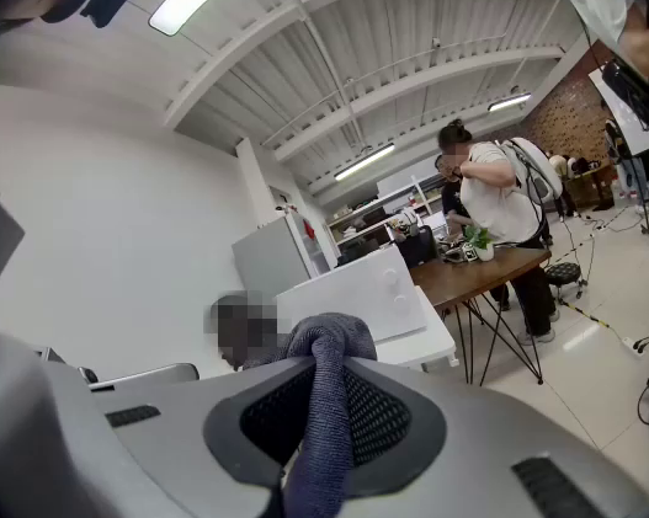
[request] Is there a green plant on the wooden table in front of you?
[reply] Yes, there is.
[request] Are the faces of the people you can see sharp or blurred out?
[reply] Blurred out with pixelation.
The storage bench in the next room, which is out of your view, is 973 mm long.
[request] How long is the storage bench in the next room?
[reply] The storage bench in the next room is 973 mm long.
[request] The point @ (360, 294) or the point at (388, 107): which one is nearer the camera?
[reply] The point @ (360, 294), by the look of it.
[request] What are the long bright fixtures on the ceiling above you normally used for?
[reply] They are normally used to light the room.
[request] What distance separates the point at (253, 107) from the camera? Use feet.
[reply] Its depth is about 5.4 feet.
